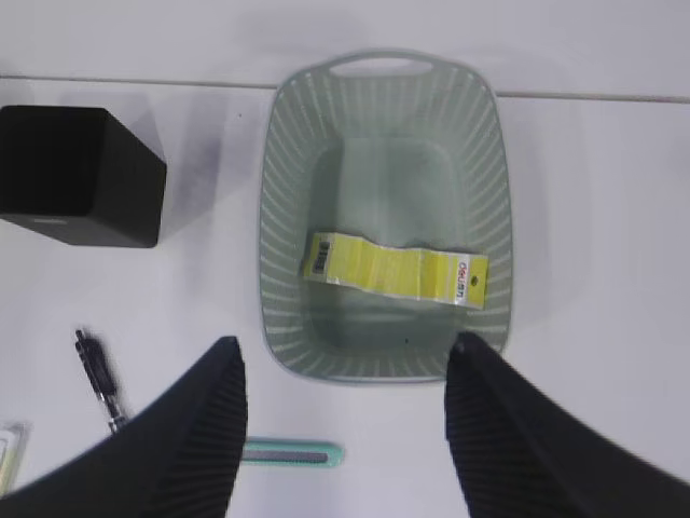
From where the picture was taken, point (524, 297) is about 16 in away.
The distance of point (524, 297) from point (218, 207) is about 10 in.
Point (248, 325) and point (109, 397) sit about 4 in from each other.
